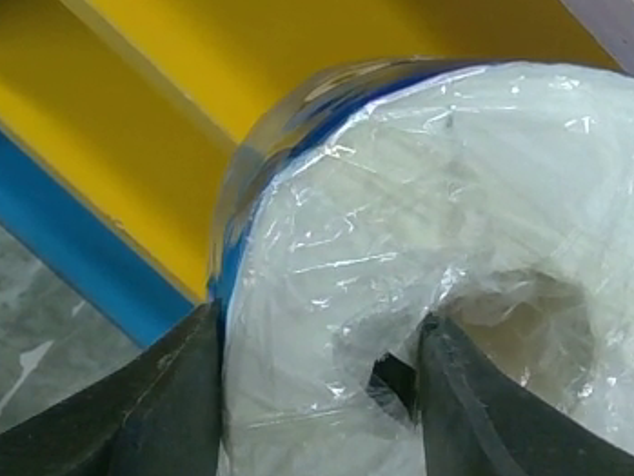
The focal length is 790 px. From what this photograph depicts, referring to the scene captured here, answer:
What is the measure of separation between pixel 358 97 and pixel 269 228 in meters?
0.027

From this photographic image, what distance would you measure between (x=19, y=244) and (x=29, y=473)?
1.405ft

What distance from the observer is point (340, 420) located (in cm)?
13.5

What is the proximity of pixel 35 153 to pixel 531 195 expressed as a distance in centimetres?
27.1

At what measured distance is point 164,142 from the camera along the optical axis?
0.373 metres

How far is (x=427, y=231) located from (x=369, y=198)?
0.011 metres

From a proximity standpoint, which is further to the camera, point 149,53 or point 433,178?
point 149,53

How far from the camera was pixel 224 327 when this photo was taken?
134mm

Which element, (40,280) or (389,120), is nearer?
(389,120)

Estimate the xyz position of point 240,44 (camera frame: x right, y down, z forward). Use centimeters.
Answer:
(-2.4, -6.1, 24.7)

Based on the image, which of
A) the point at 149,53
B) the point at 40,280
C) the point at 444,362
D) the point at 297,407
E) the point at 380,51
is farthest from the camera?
the point at 40,280

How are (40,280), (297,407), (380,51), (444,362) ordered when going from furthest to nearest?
(40,280) → (380,51) → (297,407) → (444,362)

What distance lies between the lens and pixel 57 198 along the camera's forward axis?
1.564 ft

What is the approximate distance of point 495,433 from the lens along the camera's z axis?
8.6 cm

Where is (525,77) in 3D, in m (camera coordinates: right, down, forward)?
(0.035, -0.027, 0.130)

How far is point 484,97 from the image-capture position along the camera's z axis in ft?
0.426

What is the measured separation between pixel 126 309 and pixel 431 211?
37.5cm

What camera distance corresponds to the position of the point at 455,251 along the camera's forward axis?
132mm

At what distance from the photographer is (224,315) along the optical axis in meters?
0.136

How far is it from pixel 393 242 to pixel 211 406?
4.0 centimetres

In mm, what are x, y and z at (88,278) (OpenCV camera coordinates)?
(-135, 24, 474)

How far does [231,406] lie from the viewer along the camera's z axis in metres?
0.133
